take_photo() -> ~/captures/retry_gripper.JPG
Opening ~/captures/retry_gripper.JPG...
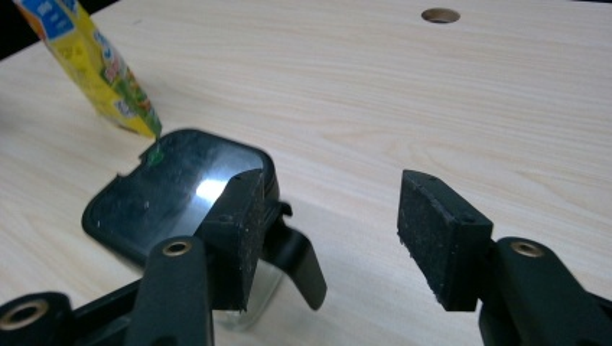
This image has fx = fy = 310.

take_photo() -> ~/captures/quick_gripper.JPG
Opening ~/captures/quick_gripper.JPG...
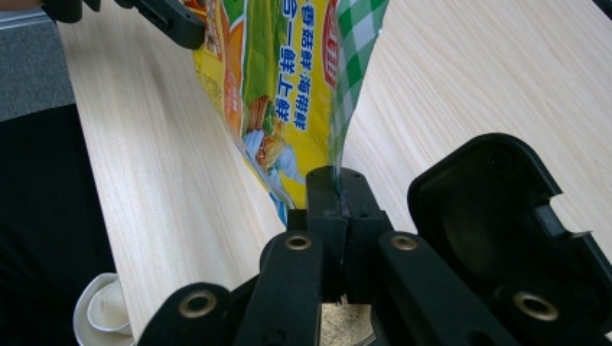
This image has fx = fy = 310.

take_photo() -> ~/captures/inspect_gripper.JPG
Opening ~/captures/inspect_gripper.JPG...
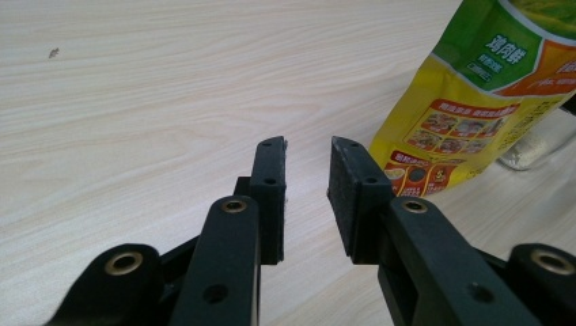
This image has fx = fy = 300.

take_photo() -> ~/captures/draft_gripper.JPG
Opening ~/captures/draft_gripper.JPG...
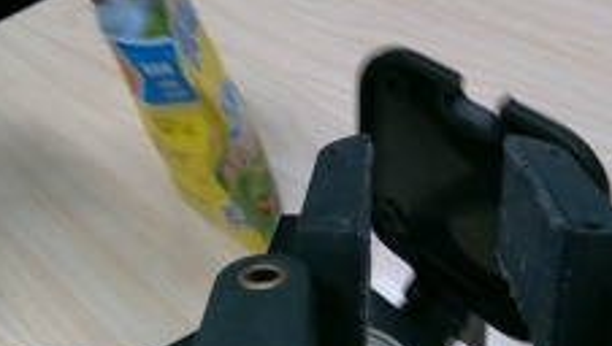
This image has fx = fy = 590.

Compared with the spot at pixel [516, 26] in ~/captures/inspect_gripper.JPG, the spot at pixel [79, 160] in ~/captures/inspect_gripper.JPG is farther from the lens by 6 cm.
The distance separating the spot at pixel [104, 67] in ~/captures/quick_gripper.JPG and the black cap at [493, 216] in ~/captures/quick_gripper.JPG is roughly 32 cm.
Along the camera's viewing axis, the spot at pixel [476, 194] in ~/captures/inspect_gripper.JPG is 24 cm out.
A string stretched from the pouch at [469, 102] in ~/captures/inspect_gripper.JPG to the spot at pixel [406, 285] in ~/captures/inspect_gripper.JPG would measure 13 cm.
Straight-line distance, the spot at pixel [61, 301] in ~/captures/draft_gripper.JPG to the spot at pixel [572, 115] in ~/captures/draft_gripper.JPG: 30 cm.
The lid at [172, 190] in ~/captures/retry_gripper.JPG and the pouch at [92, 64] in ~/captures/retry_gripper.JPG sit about 17 cm from each other.
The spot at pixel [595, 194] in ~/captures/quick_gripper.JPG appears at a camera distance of 29 cm.
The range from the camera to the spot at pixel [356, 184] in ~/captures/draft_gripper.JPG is 8 cm.
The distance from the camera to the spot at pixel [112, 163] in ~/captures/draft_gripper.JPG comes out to 37 cm.
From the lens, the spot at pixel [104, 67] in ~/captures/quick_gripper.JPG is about 28 cm away.
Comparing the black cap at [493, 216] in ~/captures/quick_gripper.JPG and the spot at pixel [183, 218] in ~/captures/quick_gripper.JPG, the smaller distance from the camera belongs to the black cap at [493, 216] in ~/captures/quick_gripper.JPG.
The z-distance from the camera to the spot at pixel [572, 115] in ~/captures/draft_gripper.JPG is 33 cm.
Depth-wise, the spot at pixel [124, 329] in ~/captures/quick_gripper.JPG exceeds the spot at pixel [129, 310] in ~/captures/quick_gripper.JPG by 13 cm.
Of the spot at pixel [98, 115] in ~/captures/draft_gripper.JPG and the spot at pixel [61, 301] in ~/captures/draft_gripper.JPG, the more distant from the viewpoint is the spot at pixel [98, 115] in ~/captures/draft_gripper.JPG.
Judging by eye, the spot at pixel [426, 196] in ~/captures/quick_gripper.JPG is 16 cm from the camera.
